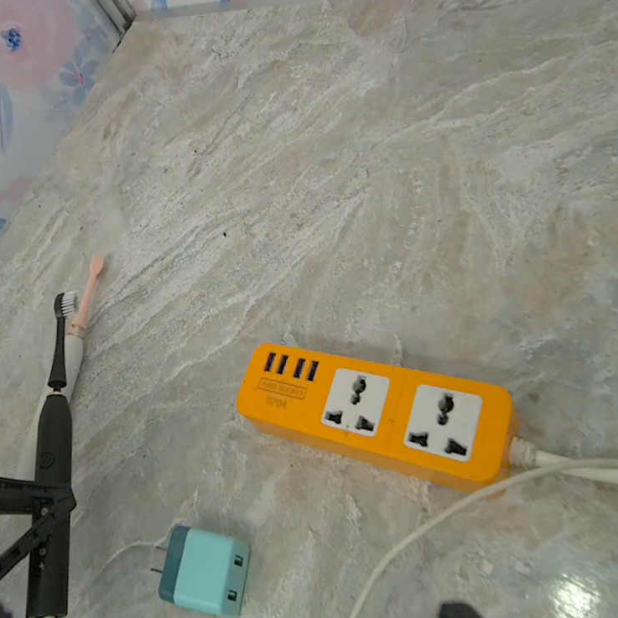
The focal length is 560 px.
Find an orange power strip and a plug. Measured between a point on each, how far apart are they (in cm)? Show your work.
Orange power strip: at (426, 424), depth ≈ 30.1 cm
Plug: at (208, 560), depth ≈ 33.0 cm
Difference across the image ≈ 14.2 cm
Depth difference = 33.0 − 30.1 = 2.9 cm
Total distance = √(difference across the image² + depth difference²) = √(14.2² + 2.9²) = 14.5 cm
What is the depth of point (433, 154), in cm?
41.9
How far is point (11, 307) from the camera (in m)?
0.590
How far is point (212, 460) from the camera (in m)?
0.391
